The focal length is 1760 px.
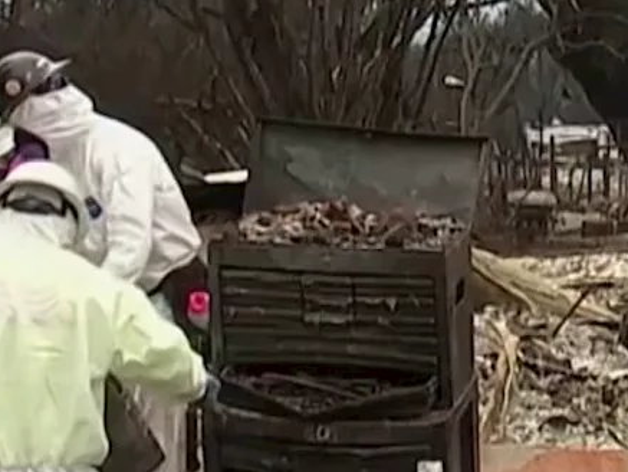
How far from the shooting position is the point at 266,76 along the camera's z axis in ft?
36.5

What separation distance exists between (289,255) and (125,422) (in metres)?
1.33

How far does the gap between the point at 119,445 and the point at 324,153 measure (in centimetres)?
139

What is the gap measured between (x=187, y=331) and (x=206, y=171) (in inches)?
175

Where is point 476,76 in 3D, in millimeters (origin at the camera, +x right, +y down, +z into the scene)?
(1130, -1105, 12211)

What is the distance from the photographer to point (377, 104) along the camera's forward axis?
10852 mm

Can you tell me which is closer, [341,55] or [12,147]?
[12,147]

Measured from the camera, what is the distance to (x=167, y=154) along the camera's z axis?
11.9 metres

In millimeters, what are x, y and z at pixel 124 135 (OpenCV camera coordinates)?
(-695, -369, 6552)

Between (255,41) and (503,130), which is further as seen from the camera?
(503,130)

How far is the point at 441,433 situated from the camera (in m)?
4.94

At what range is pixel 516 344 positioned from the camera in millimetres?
8940

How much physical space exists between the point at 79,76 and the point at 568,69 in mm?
4353

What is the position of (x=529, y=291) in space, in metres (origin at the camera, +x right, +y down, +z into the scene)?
(1.23, 0.32, 10.04)

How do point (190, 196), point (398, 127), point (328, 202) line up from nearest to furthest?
point (328, 202), point (190, 196), point (398, 127)

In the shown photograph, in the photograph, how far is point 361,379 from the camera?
5.11 m

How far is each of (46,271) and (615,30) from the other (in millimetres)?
9927

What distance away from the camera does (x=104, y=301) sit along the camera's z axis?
15.2 feet

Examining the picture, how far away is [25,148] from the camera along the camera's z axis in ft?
21.2

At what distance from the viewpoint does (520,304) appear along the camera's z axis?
990 cm

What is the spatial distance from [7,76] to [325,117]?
4477mm

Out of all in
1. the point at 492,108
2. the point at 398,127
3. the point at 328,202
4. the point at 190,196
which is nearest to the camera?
the point at 328,202

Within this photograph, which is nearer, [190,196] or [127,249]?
[127,249]
